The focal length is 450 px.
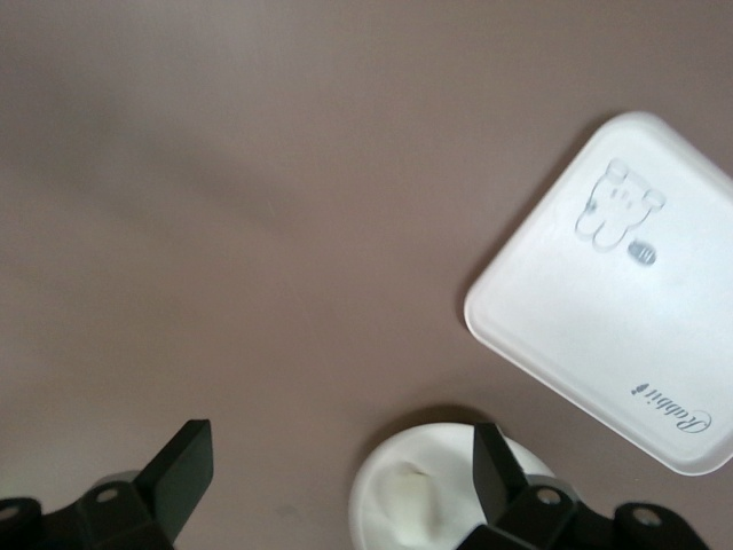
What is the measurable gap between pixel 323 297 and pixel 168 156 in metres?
0.173

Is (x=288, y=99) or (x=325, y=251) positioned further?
(x=325, y=251)

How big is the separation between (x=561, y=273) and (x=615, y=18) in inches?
7.76

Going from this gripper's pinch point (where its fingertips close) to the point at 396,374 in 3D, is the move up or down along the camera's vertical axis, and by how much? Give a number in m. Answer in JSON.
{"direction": "down", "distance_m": 0.026}

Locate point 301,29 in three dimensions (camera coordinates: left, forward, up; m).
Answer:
(0.052, 0.335, 0.190)

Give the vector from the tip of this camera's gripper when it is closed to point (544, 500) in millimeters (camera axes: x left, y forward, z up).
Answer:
(-51, -61, 11)

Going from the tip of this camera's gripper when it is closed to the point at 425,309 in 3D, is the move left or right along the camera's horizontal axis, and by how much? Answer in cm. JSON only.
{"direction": "right", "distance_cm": 6.0}

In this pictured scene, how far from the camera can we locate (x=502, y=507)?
116 mm

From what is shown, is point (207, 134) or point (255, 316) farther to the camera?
point (255, 316)

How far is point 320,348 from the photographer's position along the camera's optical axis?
40.9 centimetres

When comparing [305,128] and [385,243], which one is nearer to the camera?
[305,128]

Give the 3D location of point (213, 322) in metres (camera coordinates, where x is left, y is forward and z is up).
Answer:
(0.143, 0.404, -0.039)

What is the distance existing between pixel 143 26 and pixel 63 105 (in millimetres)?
92

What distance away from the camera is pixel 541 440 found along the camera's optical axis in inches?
17.04

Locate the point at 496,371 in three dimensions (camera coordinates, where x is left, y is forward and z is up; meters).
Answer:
(-0.118, 0.413, -0.086)

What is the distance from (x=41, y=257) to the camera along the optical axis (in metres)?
0.388

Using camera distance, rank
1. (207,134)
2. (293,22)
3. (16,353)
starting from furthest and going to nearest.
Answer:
(16,353), (207,134), (293,22)

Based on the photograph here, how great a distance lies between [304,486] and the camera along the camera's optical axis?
453 mm

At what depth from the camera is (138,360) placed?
0.415 meters

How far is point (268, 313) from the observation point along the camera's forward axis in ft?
1.314

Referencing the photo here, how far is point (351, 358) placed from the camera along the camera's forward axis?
1.350ft

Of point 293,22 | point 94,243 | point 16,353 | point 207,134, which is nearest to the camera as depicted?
point 293,22

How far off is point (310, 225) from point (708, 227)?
13.07 inches

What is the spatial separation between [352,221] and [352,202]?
16 millimetres

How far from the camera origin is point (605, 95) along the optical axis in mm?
345

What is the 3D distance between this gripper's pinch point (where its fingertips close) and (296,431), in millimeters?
290

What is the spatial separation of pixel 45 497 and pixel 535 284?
538 millimetres
